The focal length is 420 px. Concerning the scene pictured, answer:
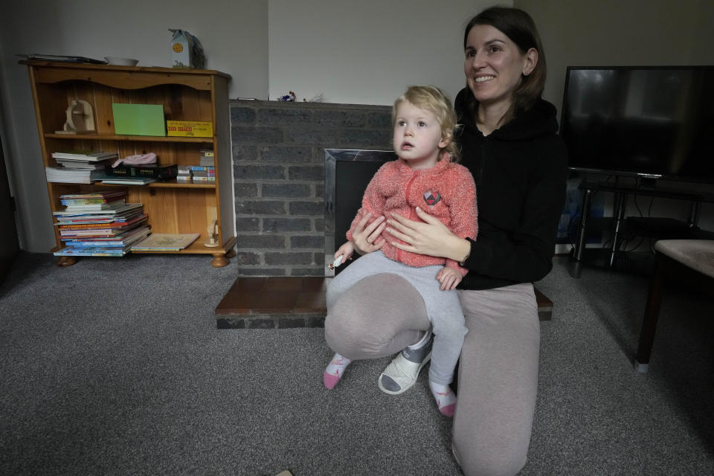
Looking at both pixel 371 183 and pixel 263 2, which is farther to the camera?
pixel 263 2

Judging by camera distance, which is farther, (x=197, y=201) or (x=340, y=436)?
(x=197, y=201)

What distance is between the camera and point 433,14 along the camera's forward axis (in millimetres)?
2180

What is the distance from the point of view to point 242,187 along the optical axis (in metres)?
1.95

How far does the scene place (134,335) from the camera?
1.66 meters

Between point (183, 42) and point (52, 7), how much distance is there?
812 mm

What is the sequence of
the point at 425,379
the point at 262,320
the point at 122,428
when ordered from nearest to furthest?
the point at 122,428 < the point at 425,379 < the point at 262,320

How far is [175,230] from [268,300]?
128cm

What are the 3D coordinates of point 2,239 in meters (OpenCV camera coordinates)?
(-1.83, 0.01, 2.17)

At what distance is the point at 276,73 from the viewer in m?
2.17

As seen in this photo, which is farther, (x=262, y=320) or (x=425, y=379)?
(x=262, y=320)

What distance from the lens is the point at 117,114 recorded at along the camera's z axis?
2.32 meters

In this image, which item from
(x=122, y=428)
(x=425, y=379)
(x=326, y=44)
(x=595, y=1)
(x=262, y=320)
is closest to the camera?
(x=122, y=428)

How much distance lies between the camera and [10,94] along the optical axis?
94.3 inches

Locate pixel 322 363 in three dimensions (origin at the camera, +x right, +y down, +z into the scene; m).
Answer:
(-0.12, 0.45, 1.49)

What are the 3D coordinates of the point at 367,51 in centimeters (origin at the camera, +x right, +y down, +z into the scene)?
(5, -97, 219)

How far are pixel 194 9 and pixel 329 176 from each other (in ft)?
4.61

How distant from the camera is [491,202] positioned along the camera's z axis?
3.91 feet

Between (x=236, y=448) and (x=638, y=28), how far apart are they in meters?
3.07

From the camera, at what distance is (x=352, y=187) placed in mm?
1923

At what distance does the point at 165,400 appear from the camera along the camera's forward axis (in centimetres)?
127

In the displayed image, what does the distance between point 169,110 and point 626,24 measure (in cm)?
281

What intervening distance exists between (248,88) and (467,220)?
190 centimetres
